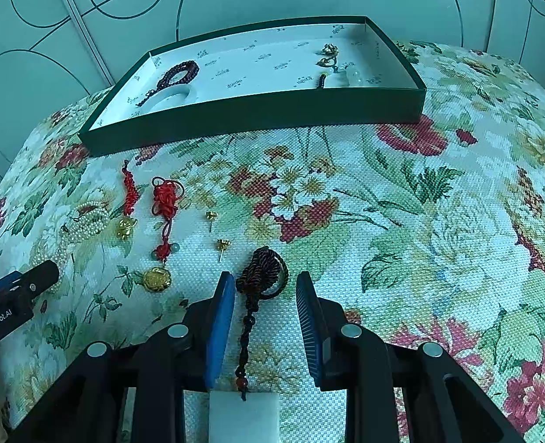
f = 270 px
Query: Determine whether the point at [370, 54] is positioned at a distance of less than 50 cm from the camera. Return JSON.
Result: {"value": true}
